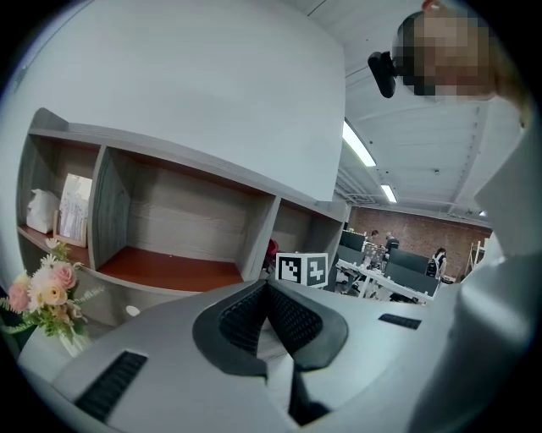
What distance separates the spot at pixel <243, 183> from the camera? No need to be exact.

21 centimeters

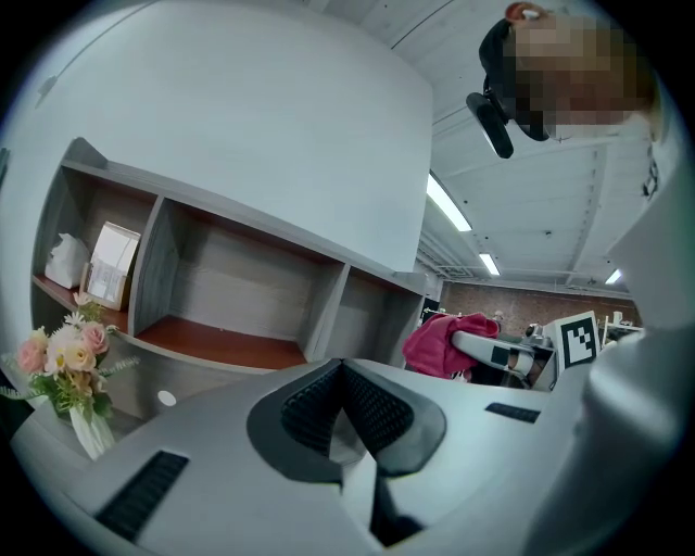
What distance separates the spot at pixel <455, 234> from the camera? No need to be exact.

290 centimeters

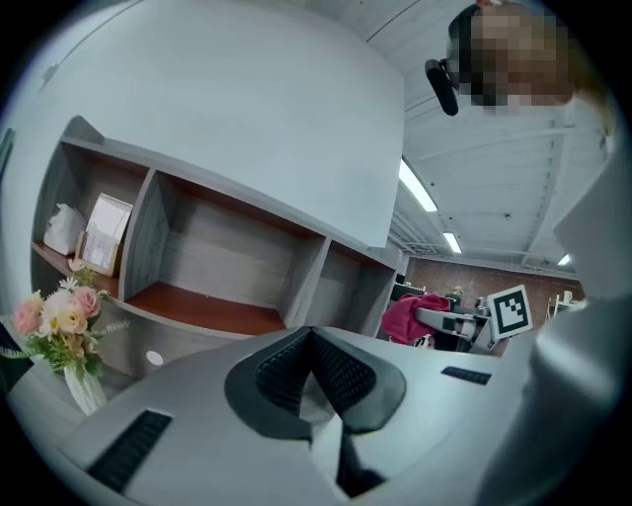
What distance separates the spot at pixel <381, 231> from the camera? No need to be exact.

54 centimeters

